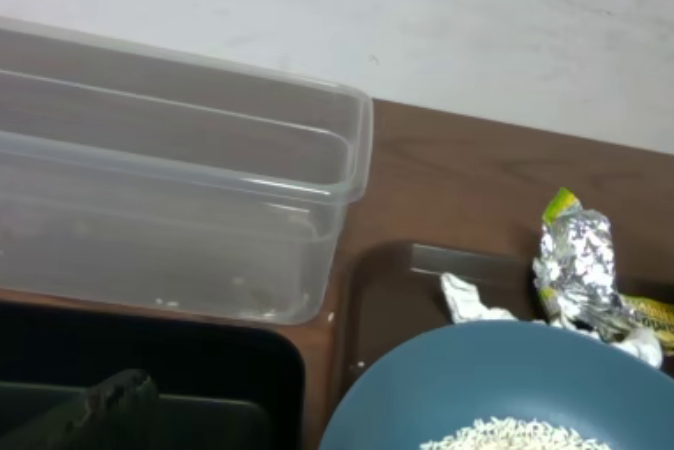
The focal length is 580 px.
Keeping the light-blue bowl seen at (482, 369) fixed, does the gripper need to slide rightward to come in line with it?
yes

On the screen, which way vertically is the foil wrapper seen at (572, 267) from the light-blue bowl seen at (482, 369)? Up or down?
up

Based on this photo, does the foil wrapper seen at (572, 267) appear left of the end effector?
no

